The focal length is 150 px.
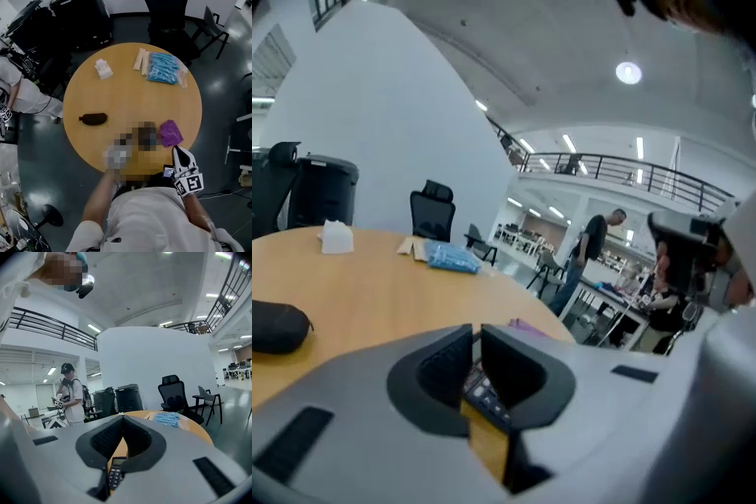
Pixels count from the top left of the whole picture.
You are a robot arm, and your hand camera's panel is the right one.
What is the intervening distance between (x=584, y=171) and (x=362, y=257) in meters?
5.099

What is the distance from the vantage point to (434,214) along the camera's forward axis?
4.291ft

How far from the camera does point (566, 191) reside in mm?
3746

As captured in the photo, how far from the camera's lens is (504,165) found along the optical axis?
2.574 metres

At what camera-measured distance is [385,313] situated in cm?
20.8

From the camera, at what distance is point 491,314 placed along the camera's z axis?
0.363m

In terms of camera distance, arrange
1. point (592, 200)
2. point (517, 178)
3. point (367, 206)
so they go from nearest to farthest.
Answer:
point (367, 206)
point (592, 200)
point (517, 178)

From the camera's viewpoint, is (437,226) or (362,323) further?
(437,226)

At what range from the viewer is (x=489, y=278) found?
0.571 metres

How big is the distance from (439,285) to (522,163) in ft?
17.875

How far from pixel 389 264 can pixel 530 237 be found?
5.890 metres

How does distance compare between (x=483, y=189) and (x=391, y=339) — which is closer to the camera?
(x=391, y=339)

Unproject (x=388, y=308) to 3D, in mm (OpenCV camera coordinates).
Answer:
(-217, 111, 222)

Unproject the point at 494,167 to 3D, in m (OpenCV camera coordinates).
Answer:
(-0.130, -1.520, 2.439)

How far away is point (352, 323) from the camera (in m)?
0.149

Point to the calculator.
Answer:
(483, 394)

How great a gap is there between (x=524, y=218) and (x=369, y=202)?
5661 mm

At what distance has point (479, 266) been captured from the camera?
1.882 feet
